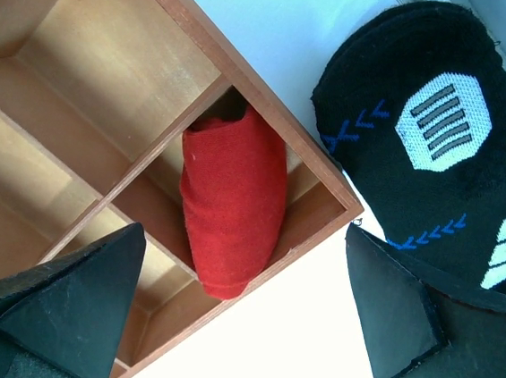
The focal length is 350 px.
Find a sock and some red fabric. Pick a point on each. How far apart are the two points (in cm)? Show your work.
Sock: pixel (416, 111), depth ≈ 17.9 cm
Red fabric: pixel (234, 179), depth ≈ 15.7 cm
Gap across the image ≈ 9.9 cm
Depth gap = 17.9 - 15.7 = 2.2 cm
Total distance = √(gap across the image² + depth gap²) = √(9.9² + 2.2²) = 10.1 cm
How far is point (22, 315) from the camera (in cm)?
7.4
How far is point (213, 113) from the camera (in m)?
0.158
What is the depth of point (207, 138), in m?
0.152
